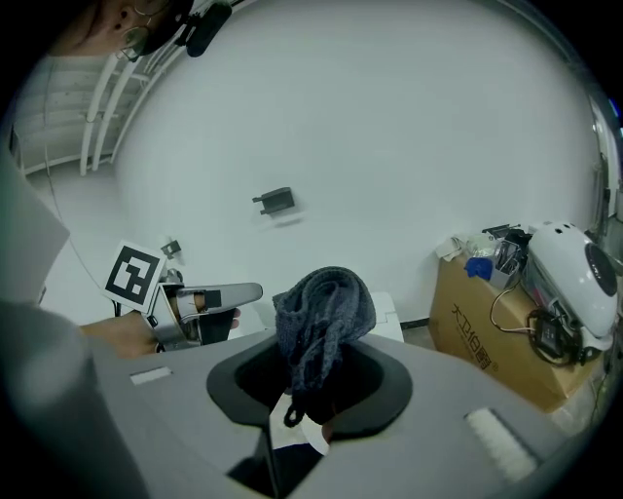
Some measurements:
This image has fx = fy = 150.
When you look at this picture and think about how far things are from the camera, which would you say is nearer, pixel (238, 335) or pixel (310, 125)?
pixel (310, 125)

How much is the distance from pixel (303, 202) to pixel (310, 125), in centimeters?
37.7 cm

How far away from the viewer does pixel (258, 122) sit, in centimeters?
58.1 cm

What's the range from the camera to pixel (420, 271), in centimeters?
75.4 cm

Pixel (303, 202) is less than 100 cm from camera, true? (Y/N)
Y

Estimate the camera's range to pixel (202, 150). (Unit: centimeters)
68.5 cm

